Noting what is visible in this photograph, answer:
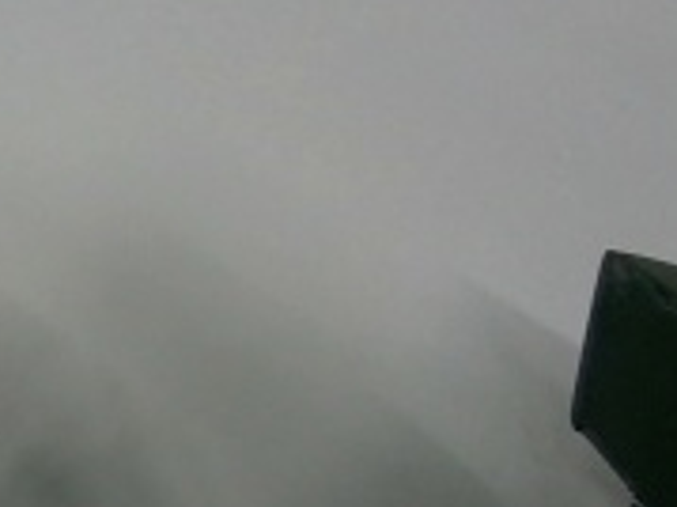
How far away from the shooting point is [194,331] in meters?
0.138

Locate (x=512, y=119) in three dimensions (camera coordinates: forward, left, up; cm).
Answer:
(18.3, -3.6, 2.8)

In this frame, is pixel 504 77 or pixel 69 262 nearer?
pixel 69 262

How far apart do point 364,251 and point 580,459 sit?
0.163ft

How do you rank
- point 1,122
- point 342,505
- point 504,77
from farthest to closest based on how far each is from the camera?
point 504,77, point 1,122, point 342,505

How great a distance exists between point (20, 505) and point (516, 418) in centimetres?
8.0

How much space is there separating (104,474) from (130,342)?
0.023 m

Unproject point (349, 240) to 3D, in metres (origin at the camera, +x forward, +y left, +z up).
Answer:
(0.156, -0.001, 0.002)

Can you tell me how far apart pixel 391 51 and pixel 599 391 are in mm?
108

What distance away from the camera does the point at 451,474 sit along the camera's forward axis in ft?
0.437

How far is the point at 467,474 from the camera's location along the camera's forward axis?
5.26 inches

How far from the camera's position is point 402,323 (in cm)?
14.7

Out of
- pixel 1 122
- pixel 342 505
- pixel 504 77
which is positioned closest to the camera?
pixel 342 505

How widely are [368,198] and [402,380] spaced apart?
39 mm

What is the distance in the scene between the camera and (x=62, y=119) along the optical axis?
159 millimetres

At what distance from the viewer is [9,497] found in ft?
0.379

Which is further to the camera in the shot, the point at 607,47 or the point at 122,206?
the point at 607,47

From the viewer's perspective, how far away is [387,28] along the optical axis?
19.3 cm

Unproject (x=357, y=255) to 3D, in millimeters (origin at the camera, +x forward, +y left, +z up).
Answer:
(154, -3, 0)

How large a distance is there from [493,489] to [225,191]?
7.0 centimetres

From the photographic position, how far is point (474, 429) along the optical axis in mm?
139

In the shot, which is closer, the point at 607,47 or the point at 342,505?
the point at 342,505

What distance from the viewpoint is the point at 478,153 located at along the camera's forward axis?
0.175m
